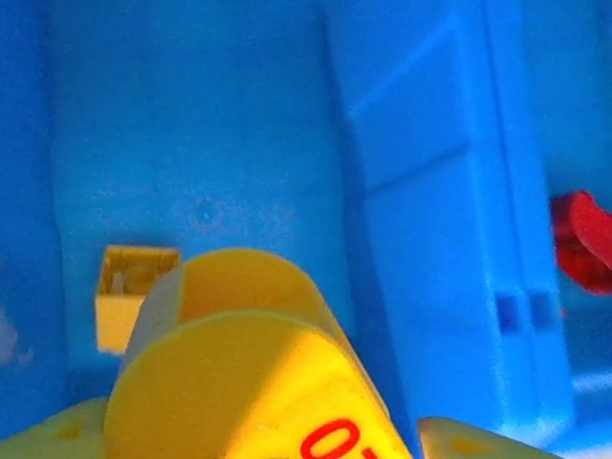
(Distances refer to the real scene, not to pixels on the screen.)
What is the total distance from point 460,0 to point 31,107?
0.151 m

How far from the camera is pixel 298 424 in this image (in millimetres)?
75

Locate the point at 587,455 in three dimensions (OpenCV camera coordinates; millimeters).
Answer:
(138, 111, 286)

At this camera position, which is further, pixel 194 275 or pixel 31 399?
pixel 31 399

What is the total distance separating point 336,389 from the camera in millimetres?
75

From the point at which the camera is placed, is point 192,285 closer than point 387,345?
Yes

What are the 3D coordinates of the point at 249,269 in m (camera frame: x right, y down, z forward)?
(-0.011, 0.008, 0.107)

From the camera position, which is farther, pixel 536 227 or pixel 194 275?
pixel 536 227

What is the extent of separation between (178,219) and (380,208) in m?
0.087

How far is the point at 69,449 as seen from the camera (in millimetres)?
73

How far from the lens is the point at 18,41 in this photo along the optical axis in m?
0.191

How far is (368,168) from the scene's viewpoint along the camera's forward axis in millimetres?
235

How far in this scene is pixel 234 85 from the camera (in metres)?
0.258

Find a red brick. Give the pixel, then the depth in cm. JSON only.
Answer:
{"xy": [609, 244], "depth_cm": 26.1}

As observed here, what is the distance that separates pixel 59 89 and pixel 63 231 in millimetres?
61

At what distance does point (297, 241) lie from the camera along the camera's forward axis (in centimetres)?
25.9

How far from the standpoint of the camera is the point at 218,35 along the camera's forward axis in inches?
10.18

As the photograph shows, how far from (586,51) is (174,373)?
11.93 inches
